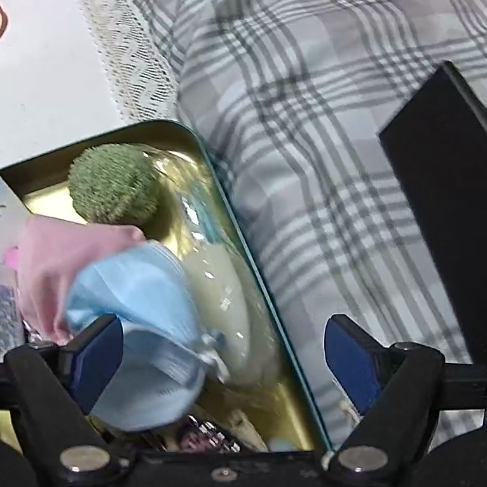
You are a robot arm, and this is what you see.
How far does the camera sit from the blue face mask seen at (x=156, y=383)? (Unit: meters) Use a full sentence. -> From the viewpoint of this photo, the blue face mask seen at (x=156, y=383) is 0.198 m away.
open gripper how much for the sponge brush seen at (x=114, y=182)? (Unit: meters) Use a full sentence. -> The span of the sponge brush seen at (x=114, y=182) from edge to edge is 0.060 m.
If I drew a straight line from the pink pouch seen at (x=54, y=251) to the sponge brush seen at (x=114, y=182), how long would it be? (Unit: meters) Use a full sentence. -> The sponge brush seen at (x=114, y=182) lies at a distance from the pink pouch seen at (x=54, y=251) of about 0.057 m.
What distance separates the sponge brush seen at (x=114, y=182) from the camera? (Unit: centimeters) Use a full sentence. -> In this image, the depth of the sponge brush seen at (x=114, y=182) is roughly 28.9 cm.
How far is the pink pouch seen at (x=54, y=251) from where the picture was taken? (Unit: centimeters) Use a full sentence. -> Relative to the camera, the pink pouch seen at (x=54, y=251) sits at a depth of 26.4 cm.
